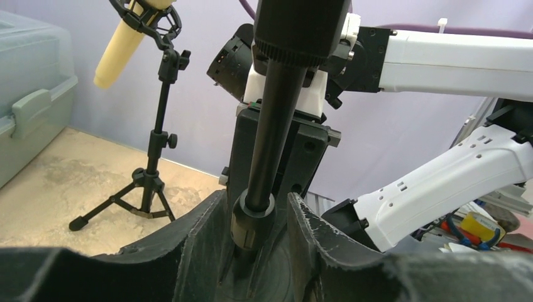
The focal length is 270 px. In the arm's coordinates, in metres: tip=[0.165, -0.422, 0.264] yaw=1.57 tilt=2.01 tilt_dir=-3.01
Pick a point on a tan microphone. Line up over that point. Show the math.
Tan microphone: pixel (122, 44)
Where the gripper would land: below the picture
Offset right in the picture ≈ -0.211 m
Offset up in the picture ≈ 0.276 m
Picture right, in the arm's axes = (cos(yaw), sin(yaw)) = (cos(1.57), sin(1.57)) = (0.001, 1.000)
Picture up, in the arm's axes = (-sin(yaw), cos(yaw)) = (-1.000, 0.001)
Move = offset right · picture right + offset up · picture up = -0.211 · (0.001, 1.000) + 0.276 · (-1.000, 0.001) = (-0.276, -0.211) m
New position = tip + move = (0.165, -0.422) + (-0.276, -0.211) = (-0.111, -0.633) m
Length of the move = √((-0.276)² + (-0.211)²) = 0.347 m
Lined up before moving (within 0.02 m)? 0.347 ≥ 0.02, so no
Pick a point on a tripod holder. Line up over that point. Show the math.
Tripod holder: pixel (151, 182)
Where the gripper would land: below the picture
Offset right in the picture ≈ -0.131 m
Offset up in the picture ≈ 0.230 m
Picture right, in the arm's axes = (cos(yaw), sin(yaw)) = (cos(1.57), sin(1.57)) = (0.001, 1.000)
Picture up, in the arm's axes = (-sin(yaw), cos(yaw)) = (-1.000, 0.001)
Move = offset right · picture right + offset up · picture up = -0.131 · (0.001, 1.000) + 0.230 · (-1.000, 0.001) = (-0.230, -0.131) m
New position = tip + move = (0.165, -0.422) + (-0.230, -0.131) = (-0.065, -0.553) m
Length of the move = √((-0.230)² + (-0.131)²) = 0.265 m
Lined up before moving (within 0.02 m)? 0.265 ≥ 0.02, so no
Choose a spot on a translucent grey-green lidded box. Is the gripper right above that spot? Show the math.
Translucent grey-green lidded box: pixel (25, 107)
Where the gripper would land: below the picture
Offset right in the picture ≈ -0.329 m
Offset up in the picture ≈ 0.256 m
Picture right, in the arm's axes = (cos(yaw), sin(yaw)) = (cos(1.57), sin(1.57)) = (0.001, 1.000)
Picture up, in the arm's axes = (-sin(yaw), cos(yaw)) = (-1.000, 0.001)
Move = offset right · picture right + offset up · picture up = -0.329 · (0.001, 1.000) + 0.256 · (-1.000, 0.001) = (-0.256, -0.329) m
New position = tip + move = (0.165, -0.422) + (-0.256, -0.329) = (-0.091, -0.751) m
Length of the move = √((-0.256)² + (-0.329)²) = 0.417 m
Lined up (within 0.02 m)? 0.417 ≥ 0.02, so no
